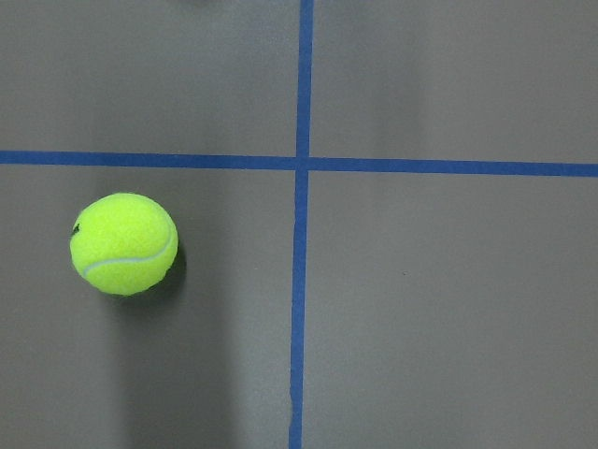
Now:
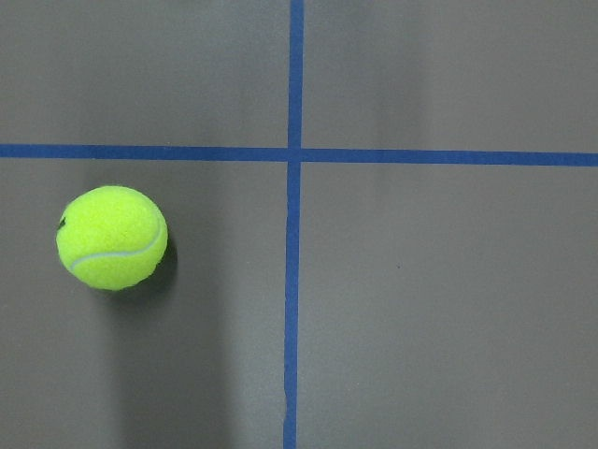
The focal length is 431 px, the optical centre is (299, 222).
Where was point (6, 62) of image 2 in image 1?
[20, 71]
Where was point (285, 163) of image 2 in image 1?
[293, 171]
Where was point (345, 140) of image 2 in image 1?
[351, 150]
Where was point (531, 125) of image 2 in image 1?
[533, 136]
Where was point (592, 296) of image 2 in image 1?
[593, 304]
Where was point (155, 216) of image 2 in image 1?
[166, 223]
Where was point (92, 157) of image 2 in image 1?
[104, 164]
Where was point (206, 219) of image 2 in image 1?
[214, 226]
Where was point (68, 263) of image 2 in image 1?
[81, 268]
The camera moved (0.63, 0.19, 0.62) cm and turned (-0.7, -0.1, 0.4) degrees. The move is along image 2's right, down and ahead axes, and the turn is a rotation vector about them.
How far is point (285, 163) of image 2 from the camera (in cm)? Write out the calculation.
Match in image 1: (293, 171)
Lens distortion: small
Without the rotation = (293, 171) rotated by (0.7, 0.1, -0.4) degrees = (293, 166)
Parallax in x = 293 − 285 = 8 px, too small to triangulate
Depth by eye ≈ 32.4 cm
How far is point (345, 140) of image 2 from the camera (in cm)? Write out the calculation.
Match in image 1: (351, 150)
Lens distortion: small
Without the rotation = (351, 150) rotated by (0.7, 0.1, -0.4) degrees = (351, 144)
Parallax in x = 351 − 345 = 6 px, too small to triangulate
Depth by eye ≈ 32.4 cm
